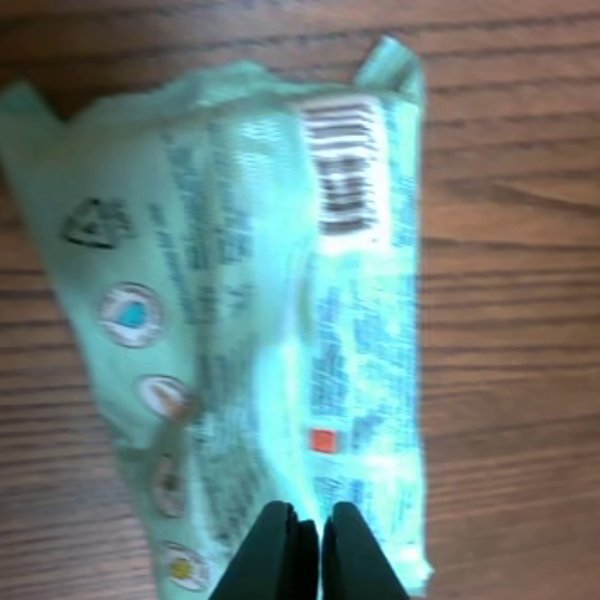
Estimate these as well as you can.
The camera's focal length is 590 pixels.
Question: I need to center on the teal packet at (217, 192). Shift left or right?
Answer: left

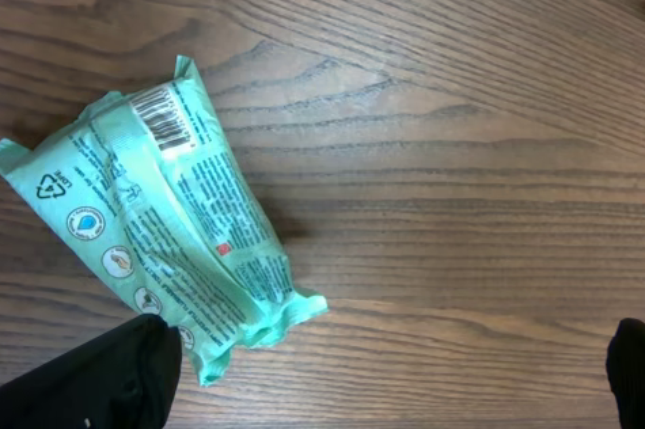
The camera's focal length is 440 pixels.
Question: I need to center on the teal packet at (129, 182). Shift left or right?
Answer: left

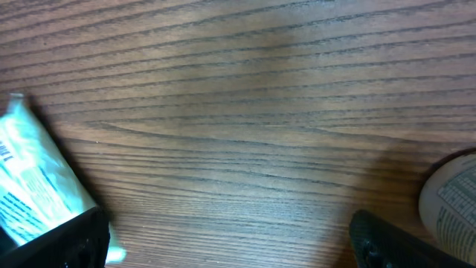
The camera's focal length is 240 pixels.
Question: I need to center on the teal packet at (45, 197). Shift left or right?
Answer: left

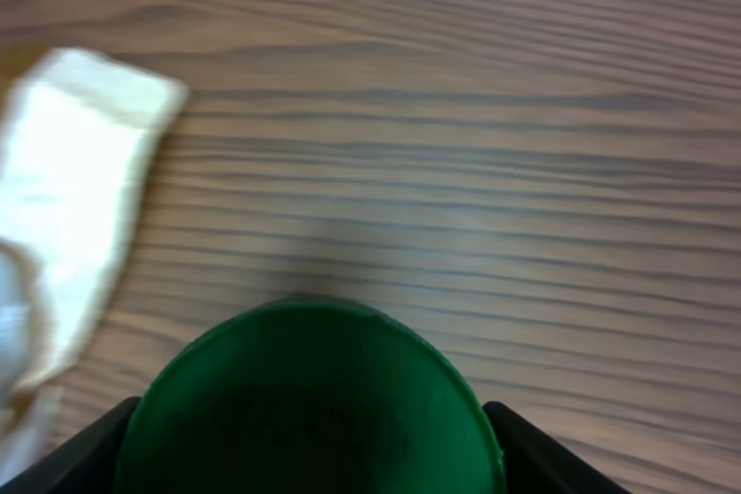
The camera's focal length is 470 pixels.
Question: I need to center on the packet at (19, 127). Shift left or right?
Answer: left

